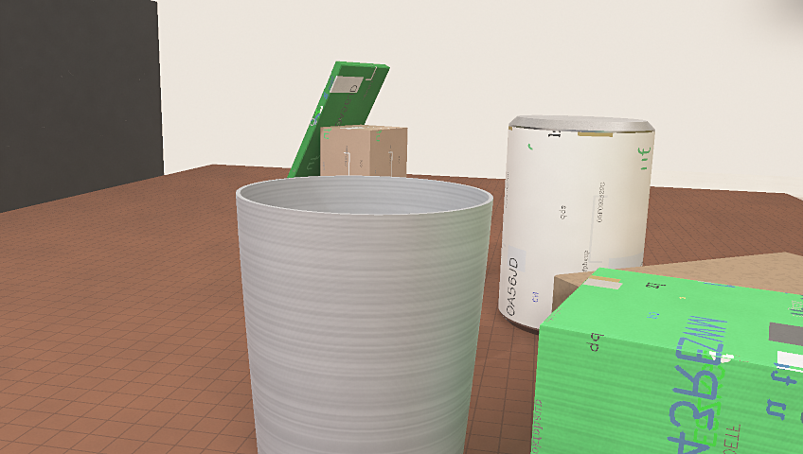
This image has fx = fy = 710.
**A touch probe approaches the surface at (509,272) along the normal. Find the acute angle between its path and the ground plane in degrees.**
0°

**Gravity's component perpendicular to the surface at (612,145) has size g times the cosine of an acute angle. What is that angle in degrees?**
90°

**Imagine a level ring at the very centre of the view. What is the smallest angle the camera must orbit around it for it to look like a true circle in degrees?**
79°

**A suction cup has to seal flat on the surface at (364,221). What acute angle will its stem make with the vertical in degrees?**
88°

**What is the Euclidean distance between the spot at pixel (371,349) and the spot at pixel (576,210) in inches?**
7.0in

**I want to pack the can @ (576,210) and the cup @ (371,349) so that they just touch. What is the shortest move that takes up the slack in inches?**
4.1in

